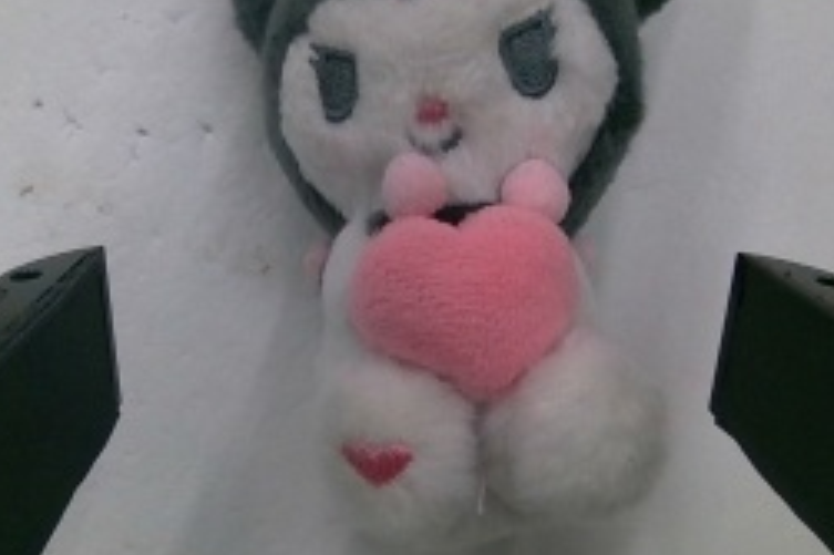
Estimate depth: the pink heart @ (463,290). Measure in metres. ~0.088 m
Width across the pink heart @ (463,290), please. Measure in metres. ~0.027 m
